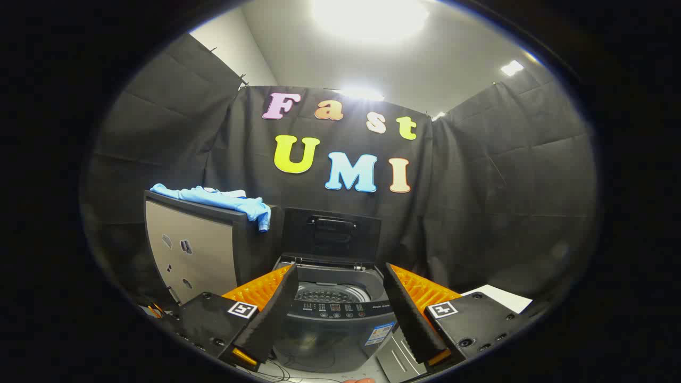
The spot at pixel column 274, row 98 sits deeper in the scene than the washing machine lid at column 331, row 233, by 51 cm.
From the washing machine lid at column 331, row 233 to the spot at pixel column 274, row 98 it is 134 cm.
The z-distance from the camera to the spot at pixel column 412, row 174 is 126 cm.
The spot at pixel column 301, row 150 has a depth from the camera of 117 cm.
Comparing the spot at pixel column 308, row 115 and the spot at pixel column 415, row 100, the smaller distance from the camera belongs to the spot at pixel column 308, row 115.
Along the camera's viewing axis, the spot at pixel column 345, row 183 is 118 cm out.
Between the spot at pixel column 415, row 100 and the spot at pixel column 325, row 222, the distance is 293 cm.
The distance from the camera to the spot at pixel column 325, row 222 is 62 cm.
